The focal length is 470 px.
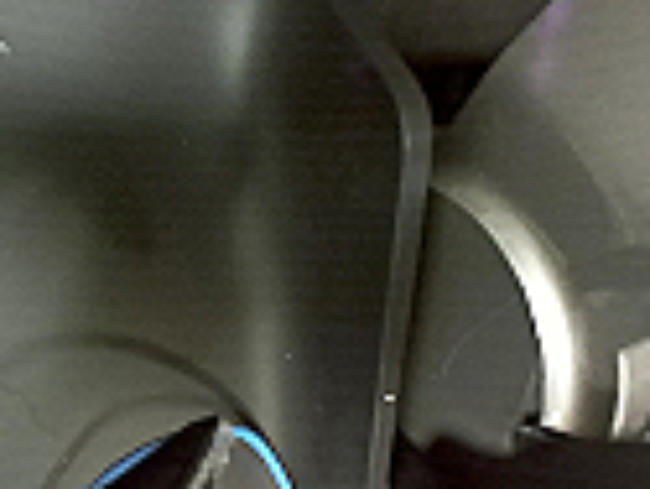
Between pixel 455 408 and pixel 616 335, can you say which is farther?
pixel 455 408

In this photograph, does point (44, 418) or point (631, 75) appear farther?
point (44, 418)

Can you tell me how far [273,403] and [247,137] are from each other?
10.2 centimetres

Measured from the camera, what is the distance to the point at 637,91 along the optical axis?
0.103 meters

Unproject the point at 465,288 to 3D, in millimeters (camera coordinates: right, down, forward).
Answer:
(41, 13, 139)

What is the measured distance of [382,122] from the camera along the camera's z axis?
128mm

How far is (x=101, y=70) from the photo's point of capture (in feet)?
0.390

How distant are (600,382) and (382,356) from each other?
0.060 metres

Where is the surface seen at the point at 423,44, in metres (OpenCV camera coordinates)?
(0.044, -0.090, 0.215)

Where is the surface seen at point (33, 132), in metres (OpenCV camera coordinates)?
(-0.074, -0.029, 0.114)

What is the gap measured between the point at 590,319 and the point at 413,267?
0.152ft

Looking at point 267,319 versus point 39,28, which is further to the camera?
point 267,319

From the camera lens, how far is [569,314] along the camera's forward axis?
0.121 meters

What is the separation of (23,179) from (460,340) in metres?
0.132

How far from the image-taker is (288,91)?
13.9 cm

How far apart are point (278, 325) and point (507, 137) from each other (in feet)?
0.313

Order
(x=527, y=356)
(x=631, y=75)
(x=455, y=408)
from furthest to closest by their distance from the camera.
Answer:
(x=455, y=408) → (x=527, y=356) → (x=631, y=75)

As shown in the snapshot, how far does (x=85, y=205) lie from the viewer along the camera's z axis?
125 millimetres

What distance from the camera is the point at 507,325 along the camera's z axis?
130 millimetres

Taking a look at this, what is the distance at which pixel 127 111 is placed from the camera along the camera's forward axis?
12.5 centimetres

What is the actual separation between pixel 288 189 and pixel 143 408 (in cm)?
8.9

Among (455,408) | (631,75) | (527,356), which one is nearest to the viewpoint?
(631,75)

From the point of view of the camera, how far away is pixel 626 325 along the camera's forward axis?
0.370 feet
